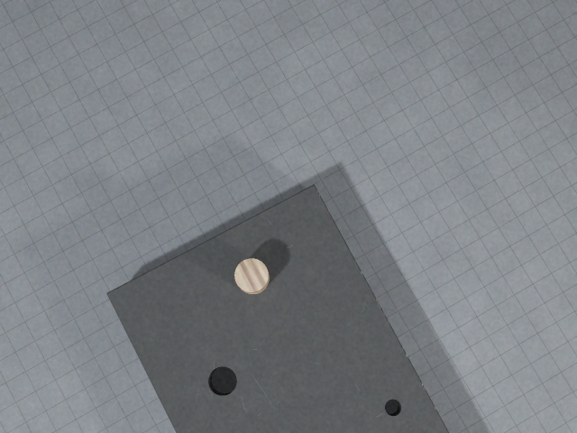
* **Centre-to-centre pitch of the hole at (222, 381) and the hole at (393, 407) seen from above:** 78mm
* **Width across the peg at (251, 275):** 15mm
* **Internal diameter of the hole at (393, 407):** 7mm
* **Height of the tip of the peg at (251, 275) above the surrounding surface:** 17mm
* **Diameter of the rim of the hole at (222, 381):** 13mm
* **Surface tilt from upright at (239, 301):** 90 deg
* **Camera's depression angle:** 82 deg
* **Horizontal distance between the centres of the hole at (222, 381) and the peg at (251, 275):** 49mm
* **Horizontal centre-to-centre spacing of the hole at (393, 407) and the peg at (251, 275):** 87mm
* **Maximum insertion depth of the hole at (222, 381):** 17mm
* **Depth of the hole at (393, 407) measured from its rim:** 12mm
